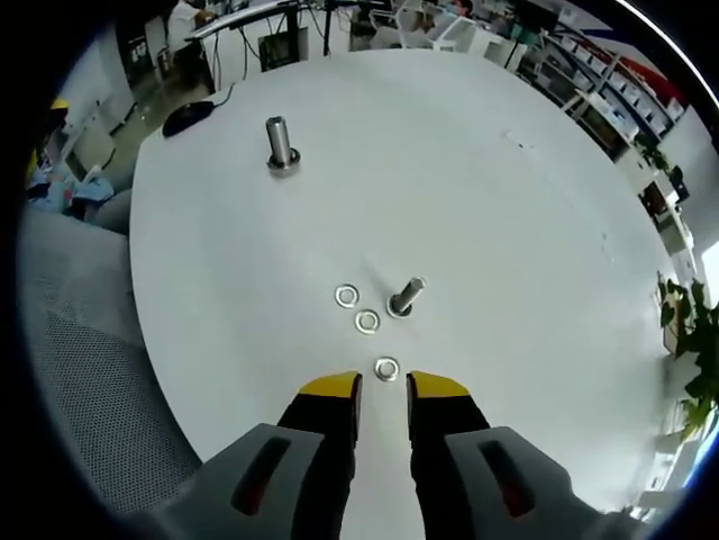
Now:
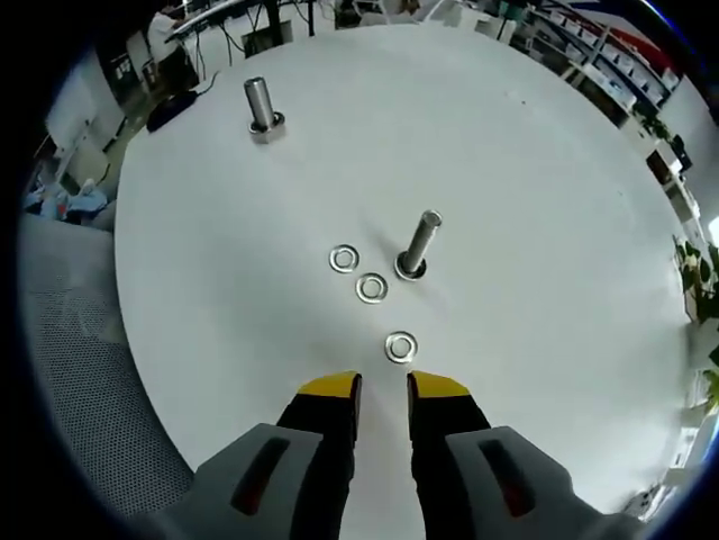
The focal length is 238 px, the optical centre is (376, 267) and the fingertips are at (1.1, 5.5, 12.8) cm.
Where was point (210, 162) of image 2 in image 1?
[228, 187]
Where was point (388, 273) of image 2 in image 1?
[381, 311]
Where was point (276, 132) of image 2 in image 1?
[292, 169]
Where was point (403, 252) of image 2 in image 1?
[396, 295]
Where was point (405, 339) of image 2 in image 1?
[391, 363]
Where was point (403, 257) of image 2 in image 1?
[395, 299]
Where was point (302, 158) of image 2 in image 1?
[314, 198]
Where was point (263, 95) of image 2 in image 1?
[283, 135]
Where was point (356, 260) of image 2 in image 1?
[357, 298]
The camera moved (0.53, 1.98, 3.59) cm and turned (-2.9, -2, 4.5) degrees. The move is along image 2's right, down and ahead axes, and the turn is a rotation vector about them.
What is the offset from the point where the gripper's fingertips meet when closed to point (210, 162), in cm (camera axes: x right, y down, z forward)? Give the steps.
Match in image 1: (228, 187)
Lens distortion: too large to triangulate
Estimated depth ≈ 18.1 cm
Right of the camera ≈ -17.0 cm
Down from the camera ≈ -10.8 cm
Offset = (right, down, depth) - fingertips = (-17.0, -10.8, 18.1) - (1.1, 5.5, 12.8) = (-18.1, -16.3, 5.3) cm
If I closed now, would that point be between the fingertips? no
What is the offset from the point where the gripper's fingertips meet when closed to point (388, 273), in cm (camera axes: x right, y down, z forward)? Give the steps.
Match in image 1: (381, 311)
Lens distortion: small
Corrected for the turn = (381, 311) rotated by (2.9, 2, -4.5) degrees = (392, 298)
Shift in y = 298 - 273 = 25 px
Pixels from centre = 298 - 267 = 31 px
Depth = (focal length × move down - pixels from centre × move ahead) / shift = (238 × 1.98 - 31 × 3.59) / 25 = (471.24 - 111.29) / 25 = 359.95 / 25 = 14.4 cm
Right of the camera = (x - centre x) × depth / focal length = (388 - 376) × 14.4 / 238 = 0.7 cm
Down from the camera = (y - centre y) × depth / focal length = (273 - 267) × 14.4 / 238 = 0.4 cm
Offset = (right, down, depth) - fingertips = (0.7, 0.4, 14.4) - (1.1, 5.5, 12.8) = (-0.4, -5.1, 1.6) cm
If I closed now, would that point be between the fingertips? no
